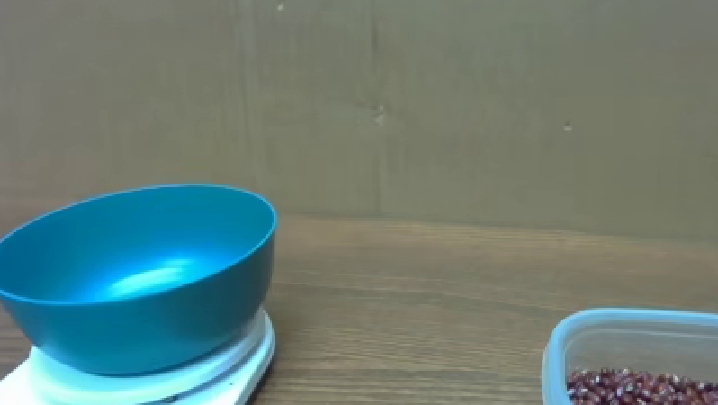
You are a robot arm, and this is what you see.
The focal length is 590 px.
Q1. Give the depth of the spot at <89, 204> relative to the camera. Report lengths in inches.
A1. 17.2 in

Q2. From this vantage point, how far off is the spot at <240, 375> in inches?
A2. 14.5 in

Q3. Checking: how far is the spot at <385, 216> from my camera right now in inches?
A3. 25.5 in

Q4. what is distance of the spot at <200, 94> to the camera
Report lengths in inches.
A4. 26.2 in

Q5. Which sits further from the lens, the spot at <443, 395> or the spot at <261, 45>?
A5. the spot at <261, 45>

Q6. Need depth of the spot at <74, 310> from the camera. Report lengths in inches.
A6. 12.3 in

